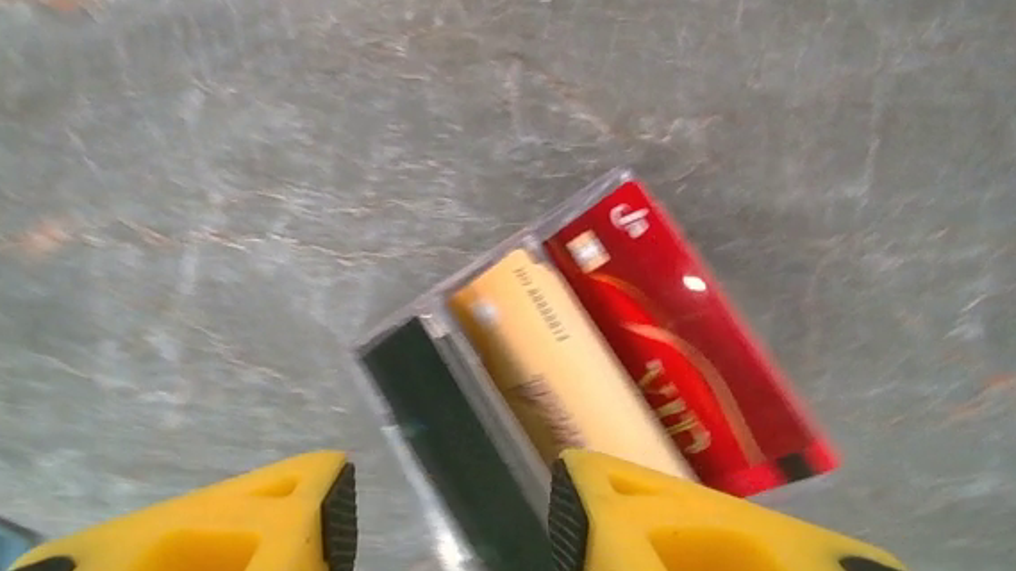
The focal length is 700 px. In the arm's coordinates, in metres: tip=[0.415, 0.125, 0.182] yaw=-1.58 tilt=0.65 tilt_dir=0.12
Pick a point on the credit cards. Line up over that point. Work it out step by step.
Credit cards: pixel (657, 343)
Where the gripper would land: (491, 412)
Gap right in the picture ~ 0.049 m
Gap up in the picture ~ 0.019 m
Picture right, in the arm's axes = (cos(yaw), sin(yaw)) = (cos(-1.58), sin(-1.58)) = (-0.009, -1.000)
Picture up, in the arm's axes = (-sin(yaw), cos(yaw)) = (1.000, -0.009)
Move = gap right * picture right + gap up * picture up = 0.049 * (-0.009, -1.000) + 0.019 * (1.000, -0.009) = (0.019, -0.049) m
Target = tip + move = (0.415, 0.125) + (0.019, -0.049) = (0.434, 0.076) m
Distance to move = sqrt(0.019**2 + (-0.049)**2) = 0.053 m
Lined up to begin with (within 0.02 m)? 0.053 >= 0.02, so no
